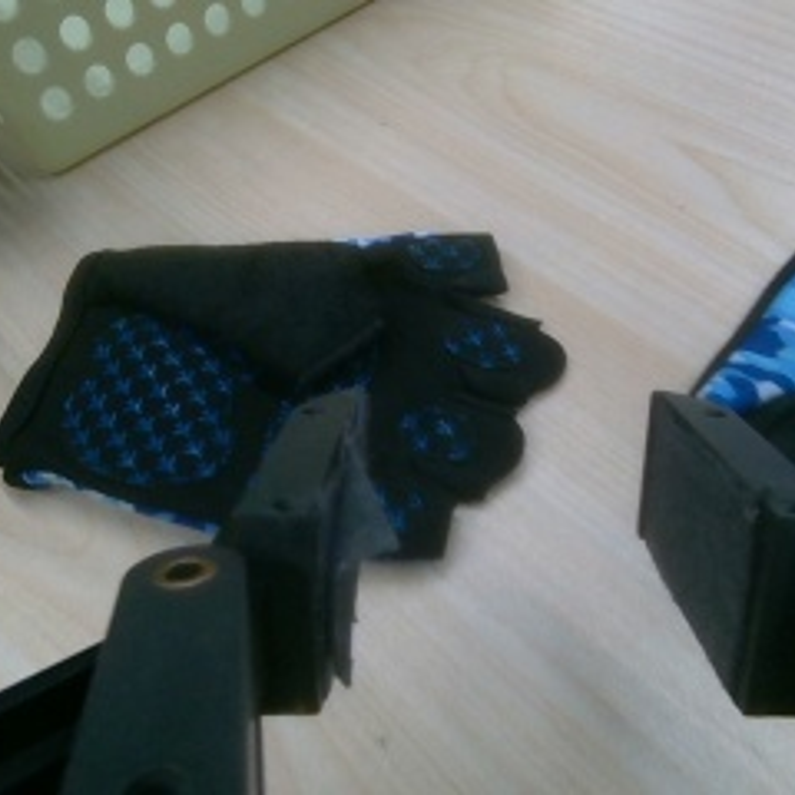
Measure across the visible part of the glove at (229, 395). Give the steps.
Physical span ≈ 12.1 cm
Endpoints: (14, 395), (528, 395)
Span in pixels = 528 - 14 = 514 px
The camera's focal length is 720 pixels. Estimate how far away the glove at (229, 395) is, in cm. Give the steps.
Depth = focal length · physical span / span in pixels = 720 · 12.1 / 514 = 16.9 cm
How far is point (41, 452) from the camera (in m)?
0.161
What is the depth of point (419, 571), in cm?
15.0
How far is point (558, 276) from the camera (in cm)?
19.3
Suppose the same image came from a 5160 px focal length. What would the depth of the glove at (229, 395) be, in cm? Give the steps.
Depth = focal length · physical span / span in pixels = 5160 · 12.1 / 514 = 121.5 cm
